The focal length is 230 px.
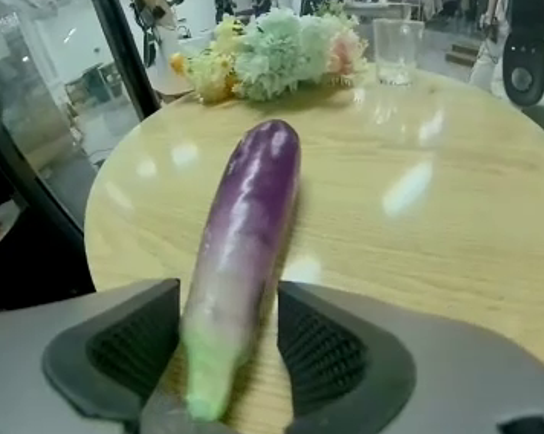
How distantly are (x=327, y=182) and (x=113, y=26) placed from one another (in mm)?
502

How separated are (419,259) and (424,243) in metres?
0.012

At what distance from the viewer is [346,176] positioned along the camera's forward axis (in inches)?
7.10

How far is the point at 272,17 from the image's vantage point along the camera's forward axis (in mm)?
224

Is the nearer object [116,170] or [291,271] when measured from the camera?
[291,271]

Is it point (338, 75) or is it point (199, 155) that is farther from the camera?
point (338, 75)

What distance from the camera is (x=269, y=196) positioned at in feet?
0.422

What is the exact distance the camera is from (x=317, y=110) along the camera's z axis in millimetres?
268

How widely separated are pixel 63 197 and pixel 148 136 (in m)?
0.151

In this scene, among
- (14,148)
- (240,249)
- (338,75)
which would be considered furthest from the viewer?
(338,75)

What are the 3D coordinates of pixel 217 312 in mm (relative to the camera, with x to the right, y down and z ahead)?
(-24, 46, 106)

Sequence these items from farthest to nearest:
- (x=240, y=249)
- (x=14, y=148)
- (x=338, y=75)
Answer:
(x=338, y=75) > (x=14, y=148) > (x=240, y=249)

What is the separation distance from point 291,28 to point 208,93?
0.163 m

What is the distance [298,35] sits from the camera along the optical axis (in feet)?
0.735

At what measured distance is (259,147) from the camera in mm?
136

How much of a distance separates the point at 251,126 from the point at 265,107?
0.056 metres

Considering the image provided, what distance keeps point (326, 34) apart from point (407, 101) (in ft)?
0.455

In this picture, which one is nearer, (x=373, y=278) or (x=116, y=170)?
(x=373, y=278)

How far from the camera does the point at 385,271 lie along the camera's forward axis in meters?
0.124

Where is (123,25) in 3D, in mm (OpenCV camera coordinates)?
(-289, -381, 300)

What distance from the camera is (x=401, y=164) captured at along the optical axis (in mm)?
184

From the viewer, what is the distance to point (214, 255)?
114 mm

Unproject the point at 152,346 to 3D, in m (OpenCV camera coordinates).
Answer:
(-0.049, 0.059, 0.088)
